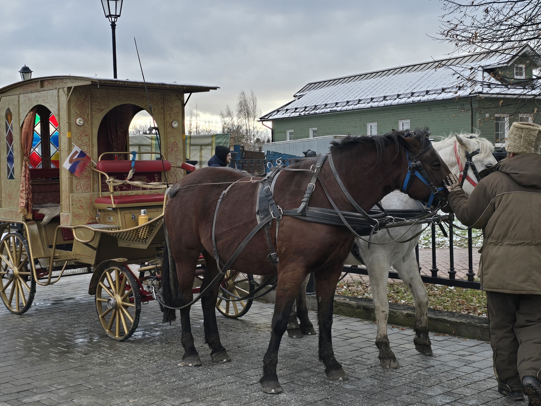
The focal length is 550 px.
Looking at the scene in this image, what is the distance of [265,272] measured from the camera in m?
4.88

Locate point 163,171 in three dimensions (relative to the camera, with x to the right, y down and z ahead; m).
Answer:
(-1.34, -0.39, 6.92)

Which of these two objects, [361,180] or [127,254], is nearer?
[361,180]

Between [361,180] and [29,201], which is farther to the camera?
[29,201]

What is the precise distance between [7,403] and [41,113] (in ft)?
14.8

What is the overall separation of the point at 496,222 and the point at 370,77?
107 feet

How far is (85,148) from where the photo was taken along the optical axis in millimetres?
6355

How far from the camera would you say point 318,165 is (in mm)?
4559

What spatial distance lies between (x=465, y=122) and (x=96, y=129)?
2217 cm

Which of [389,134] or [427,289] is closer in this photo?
[389,134]

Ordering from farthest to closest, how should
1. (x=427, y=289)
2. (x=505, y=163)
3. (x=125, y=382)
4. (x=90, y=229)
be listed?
(x=427, y=289) → (x=90, y=229) → (x=125, y=382) → (x=505, y=163)

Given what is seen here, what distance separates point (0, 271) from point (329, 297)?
5106 millimetres

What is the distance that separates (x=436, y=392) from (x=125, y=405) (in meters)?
2.41

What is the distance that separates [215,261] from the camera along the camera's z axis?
18.5 ft

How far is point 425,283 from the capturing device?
668 cm

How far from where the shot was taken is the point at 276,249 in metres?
4.58

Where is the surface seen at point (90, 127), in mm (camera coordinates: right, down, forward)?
(-2088, -871, 6401)

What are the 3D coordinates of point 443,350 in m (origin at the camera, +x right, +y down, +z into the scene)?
(1.70, 1.44, 5.40)

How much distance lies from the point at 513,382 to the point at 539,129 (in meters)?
1.82

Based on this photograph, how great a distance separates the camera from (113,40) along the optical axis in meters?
9.22

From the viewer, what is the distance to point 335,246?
4.46 meters

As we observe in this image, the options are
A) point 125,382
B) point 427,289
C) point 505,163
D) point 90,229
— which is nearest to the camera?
point 505,163

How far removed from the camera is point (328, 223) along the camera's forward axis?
4355 mm
